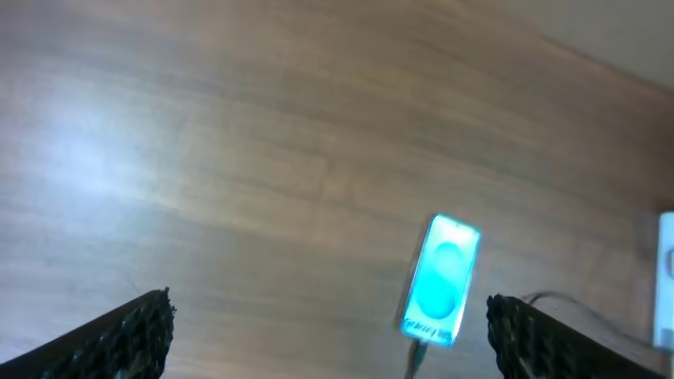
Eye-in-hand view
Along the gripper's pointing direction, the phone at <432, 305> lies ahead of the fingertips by 23.4 centimetres.
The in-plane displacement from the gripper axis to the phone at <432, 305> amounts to 11.3 centimetres right and 23.1 centimetres down.
